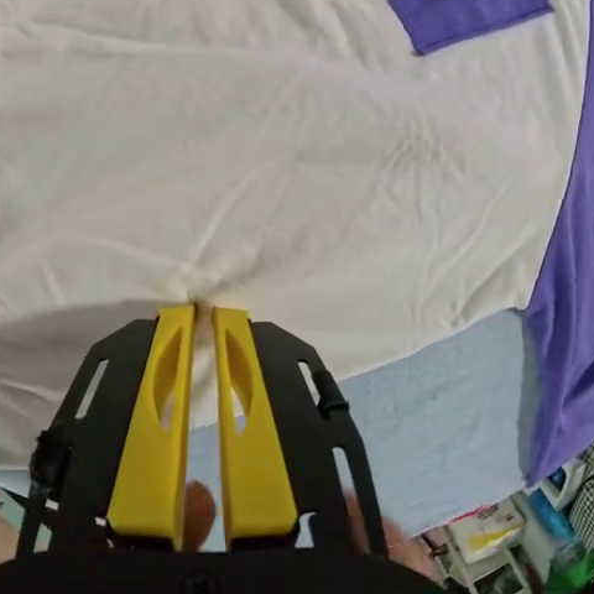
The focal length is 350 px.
Q1. Nearer to camera: the point at column 223, row 94, or the point at column 478, row 113?
1) the point at column 223, row 94 2) the point at column 478, row 113
A1. 1

Q2. Taking depth into account, what's the distance between the point at column 4, row 68 and the point at column 78, row 317?
1) 149 mm 2) 94 mm
A2. 1

Q3. I want the depth gap: how far behind the point at column 15, row 47 is the point at column 387, row 88?
1) 47 mm 2) 67 mm
A3. 2

Q4. I want to know how far the point at column 254, row 246 is from the camera.
1) 189 mm 2) 65 mm 3) 38 mm 4) 111 mm
A4. 1

Q5. Tell me how far into the scene the point at column 78, row 317 sits, measured from the camera.
1) 174 mm 2) 91 mm 3) 330 mm 4) 48 mm
A5. 1

Q6. If I'm looking through this camera, how far away is the point at column 4, row 68?
1) 210 mm 2) 110 mm
A6. 2

